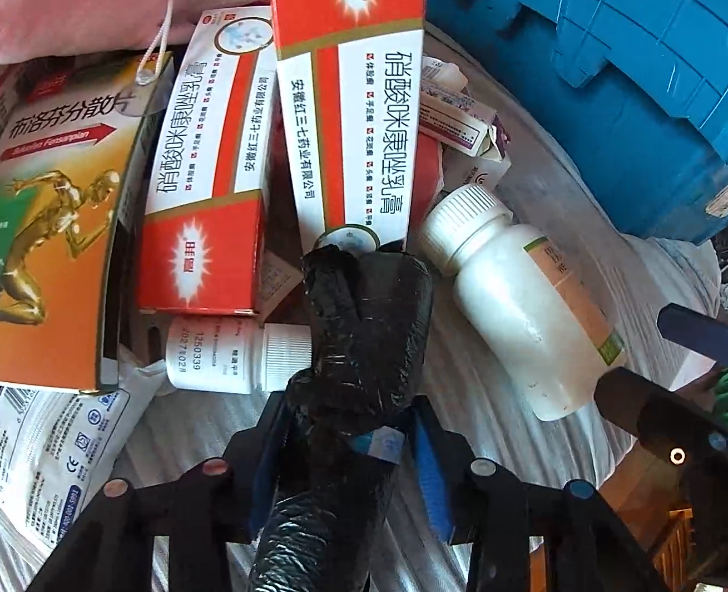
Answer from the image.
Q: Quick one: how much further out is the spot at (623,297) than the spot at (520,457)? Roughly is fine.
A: roughly 6 cm
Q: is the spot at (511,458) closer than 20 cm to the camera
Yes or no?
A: yes
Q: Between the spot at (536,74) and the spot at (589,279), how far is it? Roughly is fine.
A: roughly 22 cm
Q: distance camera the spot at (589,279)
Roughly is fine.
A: roughly 17 cm
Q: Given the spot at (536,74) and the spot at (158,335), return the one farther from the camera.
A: the spot at (536,74)
